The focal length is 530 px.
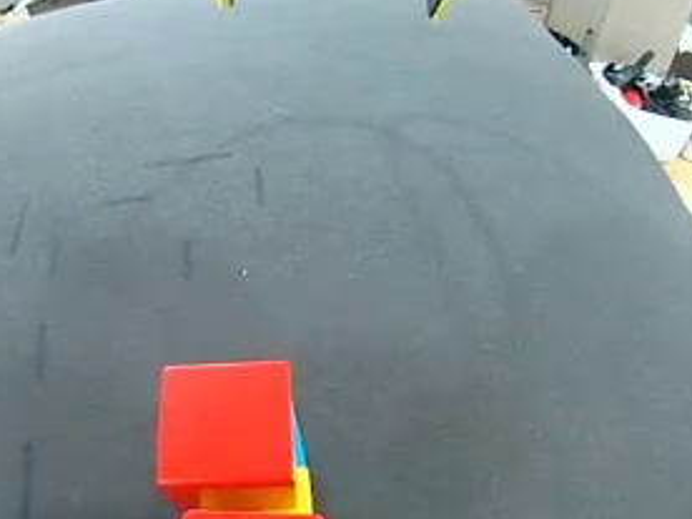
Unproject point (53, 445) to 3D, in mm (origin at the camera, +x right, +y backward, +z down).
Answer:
(-140, -214, 86)

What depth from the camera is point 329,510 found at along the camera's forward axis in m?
0.21

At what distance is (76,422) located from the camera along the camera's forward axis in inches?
8.76

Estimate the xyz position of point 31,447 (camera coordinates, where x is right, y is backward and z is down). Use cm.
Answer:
(-15.2, -21.1, 8.7)

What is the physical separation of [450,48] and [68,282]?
39.9cm

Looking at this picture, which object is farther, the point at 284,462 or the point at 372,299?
the point at 372,299

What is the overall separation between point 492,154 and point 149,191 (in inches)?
9.51

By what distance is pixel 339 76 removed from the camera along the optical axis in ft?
1.41

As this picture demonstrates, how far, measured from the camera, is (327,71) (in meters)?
0.43

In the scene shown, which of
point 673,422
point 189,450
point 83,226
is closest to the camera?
point 189,450

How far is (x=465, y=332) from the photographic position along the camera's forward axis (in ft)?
0.90

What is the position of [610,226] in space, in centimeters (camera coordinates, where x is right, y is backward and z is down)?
(18.8, -34.3, -3.1)

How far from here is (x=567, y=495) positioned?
0.723ft

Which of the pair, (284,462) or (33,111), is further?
(33,111)

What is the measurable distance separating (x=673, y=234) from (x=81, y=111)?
47.6 cm

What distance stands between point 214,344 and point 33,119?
293 millimetres

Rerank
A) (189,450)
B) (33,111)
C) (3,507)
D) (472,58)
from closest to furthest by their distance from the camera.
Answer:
(189,450), (3,507), (33,111), (472,58)

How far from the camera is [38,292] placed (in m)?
0.27

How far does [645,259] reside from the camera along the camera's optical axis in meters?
0.33

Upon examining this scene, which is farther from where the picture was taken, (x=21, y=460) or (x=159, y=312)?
(x=159, y=312)

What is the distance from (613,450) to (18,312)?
1.106 ft

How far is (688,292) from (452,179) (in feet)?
0.60

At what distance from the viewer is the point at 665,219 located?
0.36 meters
